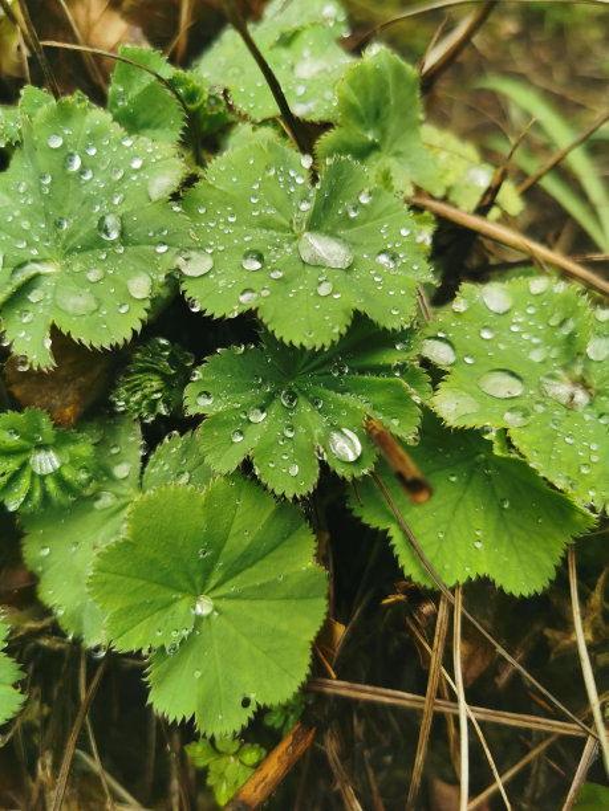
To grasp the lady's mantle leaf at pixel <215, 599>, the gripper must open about five centimetres.
